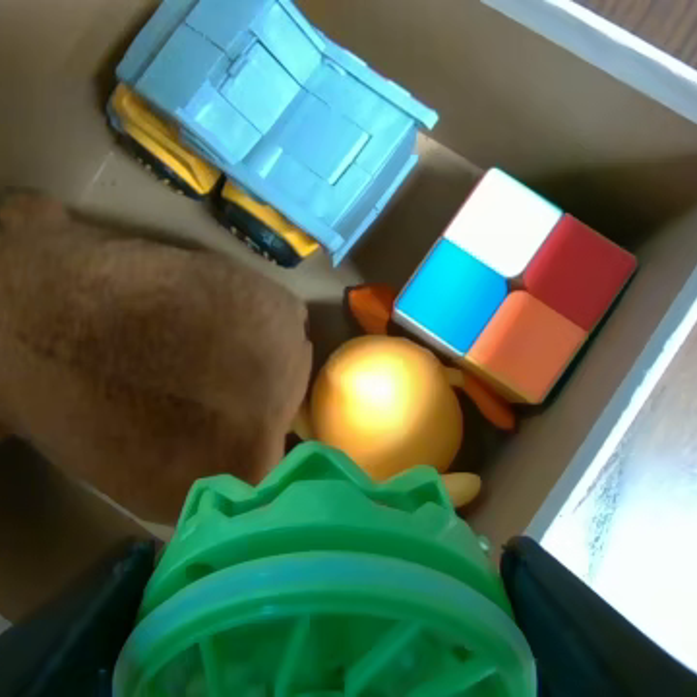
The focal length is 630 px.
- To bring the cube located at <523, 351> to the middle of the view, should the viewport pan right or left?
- Right
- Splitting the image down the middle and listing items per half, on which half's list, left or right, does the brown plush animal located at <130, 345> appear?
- Left
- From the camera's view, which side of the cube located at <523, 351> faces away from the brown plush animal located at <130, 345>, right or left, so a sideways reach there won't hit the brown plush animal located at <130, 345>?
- Right
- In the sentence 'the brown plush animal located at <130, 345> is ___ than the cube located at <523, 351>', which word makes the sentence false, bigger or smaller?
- Smaller
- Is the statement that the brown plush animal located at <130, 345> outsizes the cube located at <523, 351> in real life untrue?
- No
